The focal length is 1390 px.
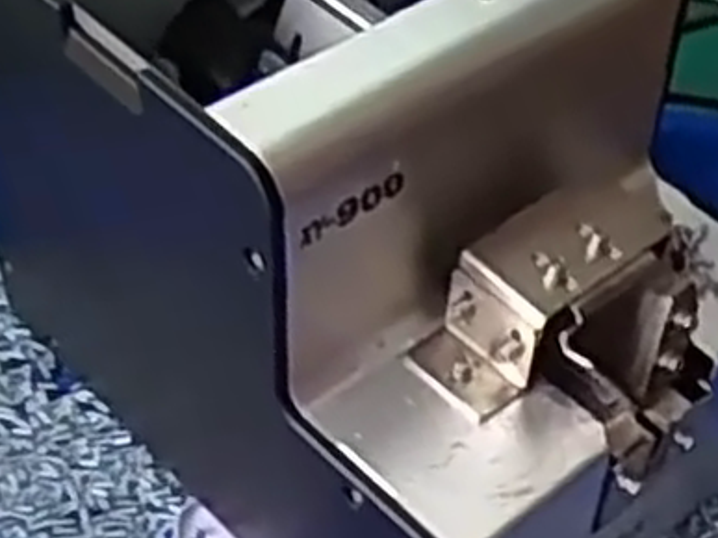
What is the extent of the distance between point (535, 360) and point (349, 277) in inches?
1.75

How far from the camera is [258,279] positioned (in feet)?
0.913

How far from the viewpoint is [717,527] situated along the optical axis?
37.4 centimetres

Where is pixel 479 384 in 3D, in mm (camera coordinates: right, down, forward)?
(27, 26, 307)

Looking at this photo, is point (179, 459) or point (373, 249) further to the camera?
point (179, 459)

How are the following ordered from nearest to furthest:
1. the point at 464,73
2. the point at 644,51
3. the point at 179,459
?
1. the point at 464,73
2. the point at 644,51
3. the point at 179,459

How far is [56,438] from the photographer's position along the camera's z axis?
391mm

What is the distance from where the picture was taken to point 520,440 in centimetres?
29.7

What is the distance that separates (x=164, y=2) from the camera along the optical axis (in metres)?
0.331

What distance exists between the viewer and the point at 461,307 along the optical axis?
308mm

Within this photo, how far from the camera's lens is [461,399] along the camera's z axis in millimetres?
304

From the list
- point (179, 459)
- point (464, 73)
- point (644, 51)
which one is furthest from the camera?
point (179, 459)

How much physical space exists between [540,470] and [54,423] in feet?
0.528

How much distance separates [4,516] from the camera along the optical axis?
1.218 feet

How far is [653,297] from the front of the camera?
0.310 meters

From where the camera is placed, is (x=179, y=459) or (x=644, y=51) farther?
(x=179, y=459)

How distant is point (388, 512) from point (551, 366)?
1.95 inches

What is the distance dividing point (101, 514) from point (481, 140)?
0.498 ft

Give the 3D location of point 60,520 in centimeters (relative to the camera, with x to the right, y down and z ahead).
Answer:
(-7.9, 6.7, 37.2)

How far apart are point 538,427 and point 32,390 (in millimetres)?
167

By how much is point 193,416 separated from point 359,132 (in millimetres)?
119

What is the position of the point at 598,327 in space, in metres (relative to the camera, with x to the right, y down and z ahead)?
(0.053, 0.013, 0.302)
